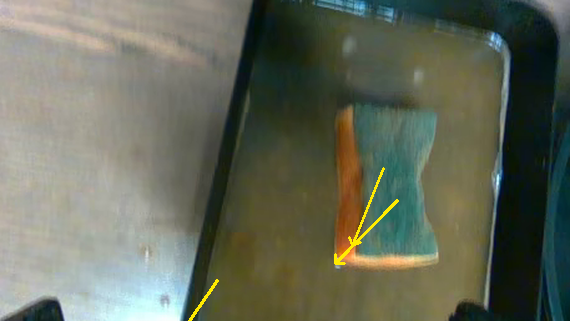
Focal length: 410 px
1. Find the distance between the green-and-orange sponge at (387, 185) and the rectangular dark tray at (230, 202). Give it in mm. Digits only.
94
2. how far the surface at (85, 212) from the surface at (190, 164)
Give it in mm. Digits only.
70
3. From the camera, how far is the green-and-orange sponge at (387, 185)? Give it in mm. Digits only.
235
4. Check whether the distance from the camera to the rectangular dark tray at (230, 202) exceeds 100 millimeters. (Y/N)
Y.
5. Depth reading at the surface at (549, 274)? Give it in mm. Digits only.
252
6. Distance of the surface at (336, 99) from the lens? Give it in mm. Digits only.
270
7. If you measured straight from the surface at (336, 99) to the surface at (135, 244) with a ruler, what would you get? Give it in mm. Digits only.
157
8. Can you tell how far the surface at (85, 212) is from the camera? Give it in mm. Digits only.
237
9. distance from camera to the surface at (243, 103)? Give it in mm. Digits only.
260
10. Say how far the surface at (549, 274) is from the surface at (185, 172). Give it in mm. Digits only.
231
